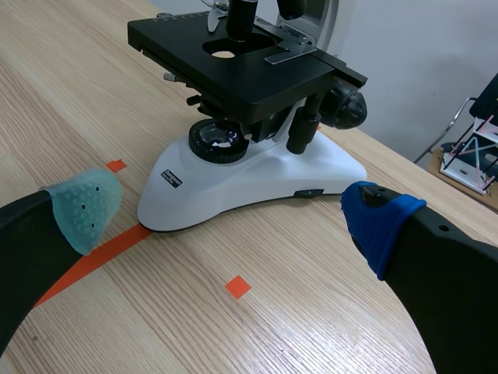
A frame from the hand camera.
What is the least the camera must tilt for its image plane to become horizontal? 45 degrees
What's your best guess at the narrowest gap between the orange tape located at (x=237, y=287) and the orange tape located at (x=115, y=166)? 19.7 centimeters
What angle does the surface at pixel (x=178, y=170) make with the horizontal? 25 degrees
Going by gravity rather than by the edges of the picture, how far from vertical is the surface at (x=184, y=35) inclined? 89 degrees
